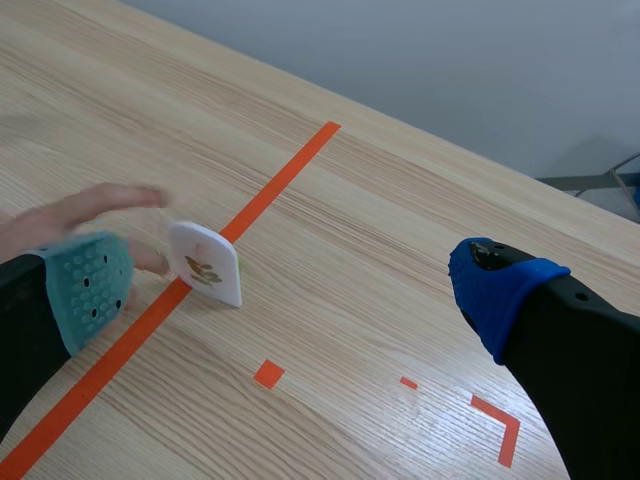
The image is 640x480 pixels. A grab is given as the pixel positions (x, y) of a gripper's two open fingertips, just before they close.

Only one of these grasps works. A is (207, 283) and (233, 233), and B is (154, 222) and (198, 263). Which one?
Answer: A

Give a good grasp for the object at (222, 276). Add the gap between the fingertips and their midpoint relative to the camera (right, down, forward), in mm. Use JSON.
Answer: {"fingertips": [[153, 236], [254, 270]], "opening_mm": 85, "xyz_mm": [-95, 12, 304]}

